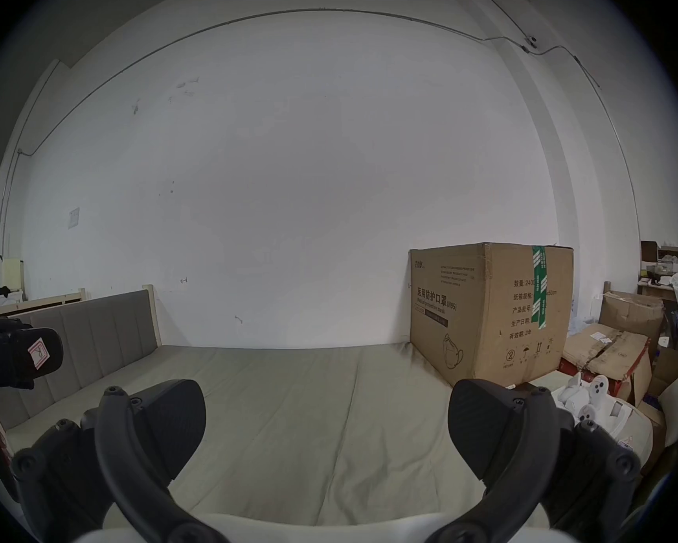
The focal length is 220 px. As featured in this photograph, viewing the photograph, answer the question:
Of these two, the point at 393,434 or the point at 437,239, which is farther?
the point at 437,239

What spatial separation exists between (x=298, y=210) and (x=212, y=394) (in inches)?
36.12

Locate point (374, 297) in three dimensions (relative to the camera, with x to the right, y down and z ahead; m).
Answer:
(0.187, 0.133, 1.151)

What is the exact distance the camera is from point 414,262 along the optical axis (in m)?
1.097

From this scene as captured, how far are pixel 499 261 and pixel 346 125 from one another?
41.40 inches

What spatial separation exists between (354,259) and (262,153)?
77.1 cm

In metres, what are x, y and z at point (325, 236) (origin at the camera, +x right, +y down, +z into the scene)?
(-0.069, -0.178, 1.119)

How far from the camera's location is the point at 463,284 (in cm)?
66.2

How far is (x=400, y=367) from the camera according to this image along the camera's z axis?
0.853 m

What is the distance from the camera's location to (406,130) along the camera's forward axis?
1116mm

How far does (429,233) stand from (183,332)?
1522 millimetres

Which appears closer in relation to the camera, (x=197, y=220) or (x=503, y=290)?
(x=503, y=290)

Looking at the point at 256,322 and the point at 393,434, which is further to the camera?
the point at 256,322

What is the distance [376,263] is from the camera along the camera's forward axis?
1.144 metres

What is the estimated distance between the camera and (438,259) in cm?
83.5

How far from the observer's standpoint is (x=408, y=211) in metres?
1.143

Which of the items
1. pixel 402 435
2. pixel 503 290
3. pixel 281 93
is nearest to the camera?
pixel 402 435

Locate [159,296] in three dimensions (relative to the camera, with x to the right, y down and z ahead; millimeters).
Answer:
(-1082, 147, 1057)

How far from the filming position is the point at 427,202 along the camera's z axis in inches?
45.13

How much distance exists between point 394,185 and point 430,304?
2.132 ft

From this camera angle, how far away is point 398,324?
3.830 feet

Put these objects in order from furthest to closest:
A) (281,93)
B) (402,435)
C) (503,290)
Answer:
(281,93) > (503,290) > (402,435)

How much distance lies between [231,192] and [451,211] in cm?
122.9
